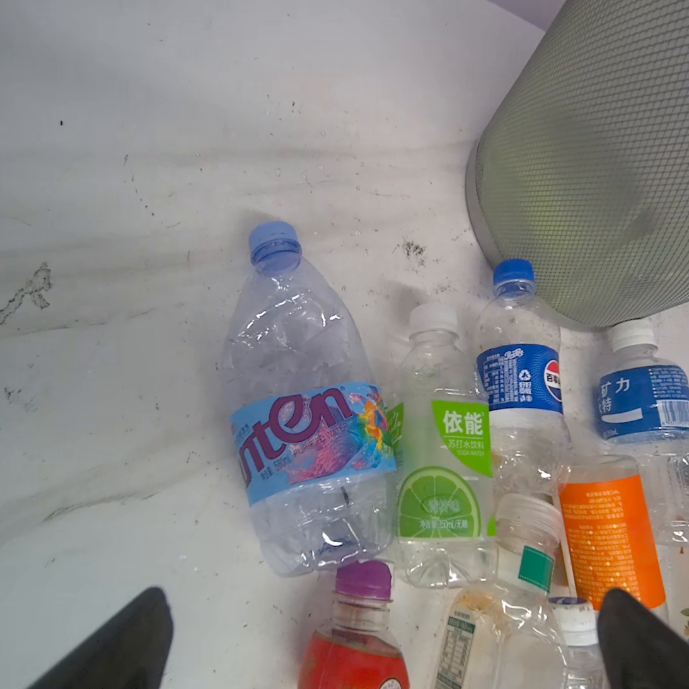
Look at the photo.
Input: What is the current distance between the fingertips and the pale blue label at (645, 400) (cm)? Answer in JSON.
Output: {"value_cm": 29.8}
